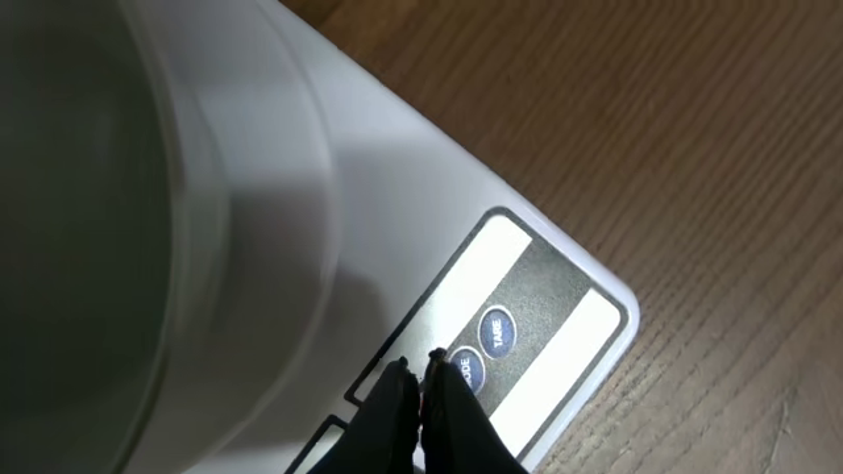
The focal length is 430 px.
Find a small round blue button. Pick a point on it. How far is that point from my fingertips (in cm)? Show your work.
Where the fingertips would meet: at (419, 388), depth ~ 9.5 cm
Small round blue button: at (495, 331), depth ~ 12.1 cm
Ahead = object depth - fingertip depth = 12.1 - 9.5 = 2.6 cm
Right of the fingertips ~ 2.1 cm
Down from the fingertips ~ -0.7 cm
Distance = sqrt(ahead**2 + right**2 + down**2) = sqrt(2.6**2 + 2.1**2 + (-0.7)**2) = 3.4 cm
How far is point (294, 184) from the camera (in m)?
0.108
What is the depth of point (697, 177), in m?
0.143
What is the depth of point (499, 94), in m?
0.137
